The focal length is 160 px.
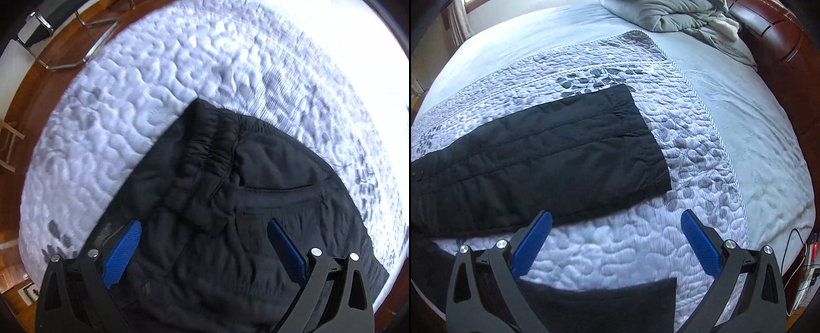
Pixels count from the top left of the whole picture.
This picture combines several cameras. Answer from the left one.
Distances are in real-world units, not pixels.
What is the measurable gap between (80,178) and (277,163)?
0.708ft

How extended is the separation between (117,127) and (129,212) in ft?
0.290

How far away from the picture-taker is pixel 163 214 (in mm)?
139

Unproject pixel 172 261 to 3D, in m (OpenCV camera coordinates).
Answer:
(-0.030, 0.085, 0.135)

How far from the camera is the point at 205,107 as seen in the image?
146mm

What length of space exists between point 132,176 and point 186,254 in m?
0.093

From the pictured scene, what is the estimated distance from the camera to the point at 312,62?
17.6cm

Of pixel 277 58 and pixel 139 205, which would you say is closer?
pixel 139 205

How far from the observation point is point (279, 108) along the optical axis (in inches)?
6.44

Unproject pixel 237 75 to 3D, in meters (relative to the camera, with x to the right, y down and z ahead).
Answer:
(0.040, -0.119, 0.160)

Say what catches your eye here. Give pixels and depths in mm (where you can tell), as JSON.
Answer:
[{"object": "white quilted bedspread", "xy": [133, 108], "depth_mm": 147}, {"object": "chrome-legged chair", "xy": [51, 33]}]

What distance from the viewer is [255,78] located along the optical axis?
16.2 centimetres

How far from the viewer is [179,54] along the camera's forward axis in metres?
0.155

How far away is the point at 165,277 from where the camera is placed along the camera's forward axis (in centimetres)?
13.3

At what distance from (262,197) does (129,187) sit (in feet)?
0.429

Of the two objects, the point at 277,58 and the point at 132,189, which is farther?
the point at 277,58

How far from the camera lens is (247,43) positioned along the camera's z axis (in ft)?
0.540
